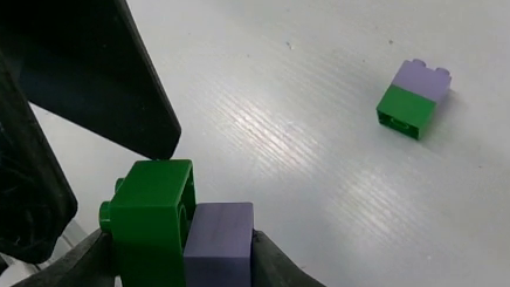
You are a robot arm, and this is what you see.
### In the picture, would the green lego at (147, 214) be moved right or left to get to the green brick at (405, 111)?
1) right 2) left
1

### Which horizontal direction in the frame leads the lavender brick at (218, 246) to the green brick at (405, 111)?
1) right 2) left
1

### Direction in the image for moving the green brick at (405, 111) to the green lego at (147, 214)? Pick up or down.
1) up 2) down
2

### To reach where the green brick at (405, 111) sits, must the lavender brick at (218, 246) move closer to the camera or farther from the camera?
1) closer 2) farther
2

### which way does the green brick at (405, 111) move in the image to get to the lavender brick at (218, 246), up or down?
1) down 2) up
1

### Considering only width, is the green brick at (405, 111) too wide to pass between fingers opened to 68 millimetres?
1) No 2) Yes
1

